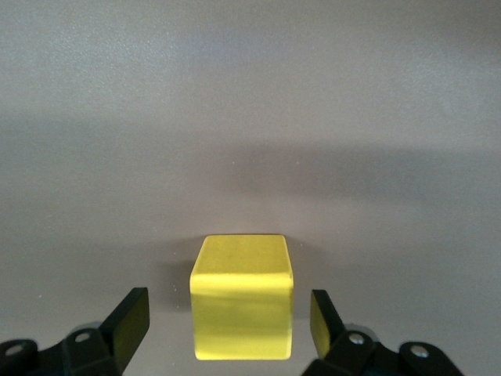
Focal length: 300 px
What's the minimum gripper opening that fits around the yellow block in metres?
0.048 m
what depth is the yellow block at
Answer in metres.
0.145 m
